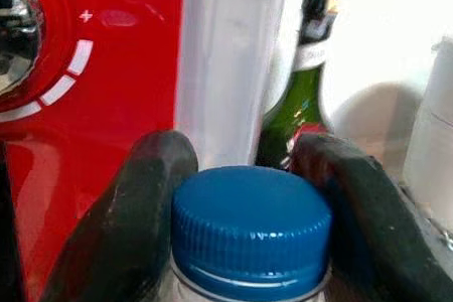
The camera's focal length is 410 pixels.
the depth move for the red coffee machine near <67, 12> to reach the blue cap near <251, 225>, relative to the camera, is closer
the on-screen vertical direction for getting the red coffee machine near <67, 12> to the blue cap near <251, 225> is down
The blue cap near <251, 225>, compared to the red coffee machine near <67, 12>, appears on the right side in the image.
